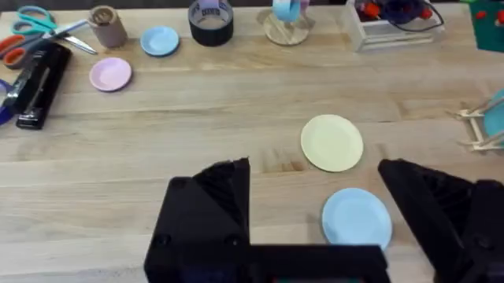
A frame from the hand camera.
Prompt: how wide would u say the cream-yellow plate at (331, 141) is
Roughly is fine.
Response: 118 mm.

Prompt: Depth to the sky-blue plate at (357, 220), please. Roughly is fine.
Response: 478 mm.

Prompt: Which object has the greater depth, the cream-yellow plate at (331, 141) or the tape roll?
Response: The tape roll.

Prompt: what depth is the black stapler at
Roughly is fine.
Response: 525 mm.

